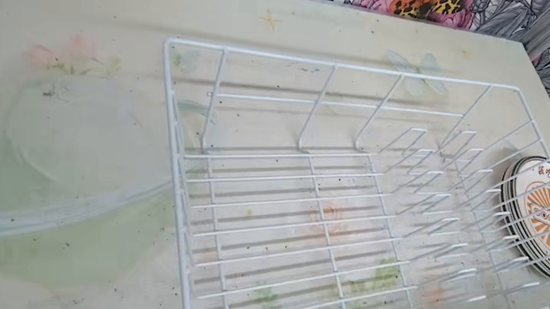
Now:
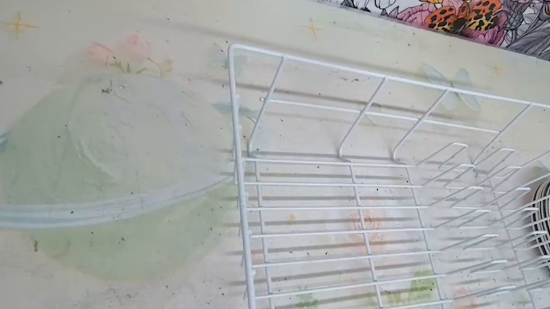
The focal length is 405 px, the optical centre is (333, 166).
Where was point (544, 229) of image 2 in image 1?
[511, 209]
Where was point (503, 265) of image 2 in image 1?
[469, 248]
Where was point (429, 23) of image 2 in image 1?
[394, 9]
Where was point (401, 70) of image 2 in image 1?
[364, 58]
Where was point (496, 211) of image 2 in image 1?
[462, 194]
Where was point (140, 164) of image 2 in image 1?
[85, 167]
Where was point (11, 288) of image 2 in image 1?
out of view
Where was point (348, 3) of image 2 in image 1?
out of view
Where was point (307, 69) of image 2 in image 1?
[264, 62]
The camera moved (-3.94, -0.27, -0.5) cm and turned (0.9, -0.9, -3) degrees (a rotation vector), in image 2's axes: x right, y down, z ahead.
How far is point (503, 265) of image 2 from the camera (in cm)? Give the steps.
In image 1: (469, 248)
Lens distortion: small, but non-square pixels can throw off triangulation
Depth: about 53.5 cm
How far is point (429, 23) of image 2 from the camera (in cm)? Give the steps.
In image 1: (394, 9)
Lens distortion: small, but non-square pixels can throw off triangulation
Depth: about 72.1 cm
